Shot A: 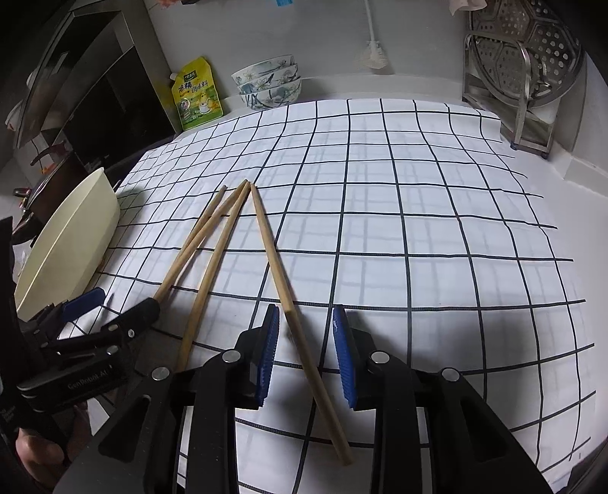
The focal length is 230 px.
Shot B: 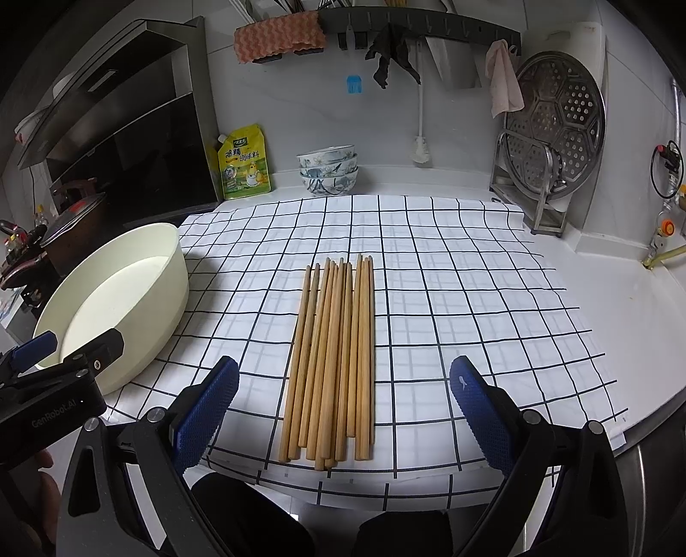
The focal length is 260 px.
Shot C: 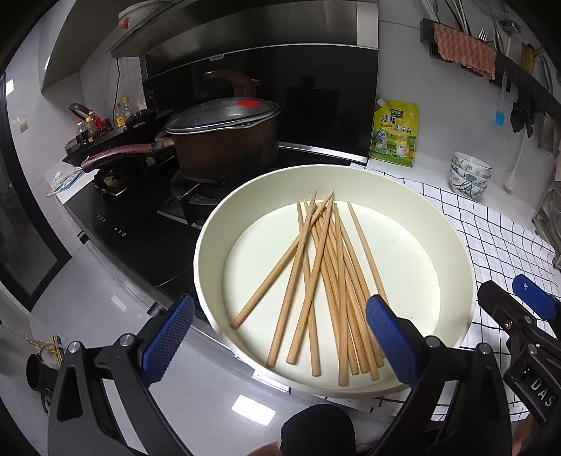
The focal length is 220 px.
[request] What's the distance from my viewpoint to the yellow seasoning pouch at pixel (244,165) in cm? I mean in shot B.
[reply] 54.3
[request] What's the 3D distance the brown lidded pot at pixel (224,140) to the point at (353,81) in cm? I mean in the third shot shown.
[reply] 35.0
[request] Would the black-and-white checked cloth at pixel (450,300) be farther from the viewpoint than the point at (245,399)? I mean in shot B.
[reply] Yes.
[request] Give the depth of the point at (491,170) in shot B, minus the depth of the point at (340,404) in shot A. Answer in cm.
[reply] 41.8
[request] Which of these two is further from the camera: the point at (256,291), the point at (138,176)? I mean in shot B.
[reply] point at (138,176)
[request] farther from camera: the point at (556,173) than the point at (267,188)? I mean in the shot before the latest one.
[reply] No.
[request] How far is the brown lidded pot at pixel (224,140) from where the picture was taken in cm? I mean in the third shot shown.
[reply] 26.2
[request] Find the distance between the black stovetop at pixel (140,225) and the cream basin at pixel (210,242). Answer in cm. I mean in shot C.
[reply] 23.8
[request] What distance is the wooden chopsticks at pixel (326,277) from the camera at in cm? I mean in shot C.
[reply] 21.8
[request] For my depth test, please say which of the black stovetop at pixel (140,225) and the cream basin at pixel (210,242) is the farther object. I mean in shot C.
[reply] black stovetop
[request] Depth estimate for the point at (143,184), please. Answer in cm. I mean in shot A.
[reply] 32.1
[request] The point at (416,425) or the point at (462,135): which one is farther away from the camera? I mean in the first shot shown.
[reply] point at (462,135)
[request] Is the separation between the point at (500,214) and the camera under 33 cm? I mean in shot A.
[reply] Yes.
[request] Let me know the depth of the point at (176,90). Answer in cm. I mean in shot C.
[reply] 56.9
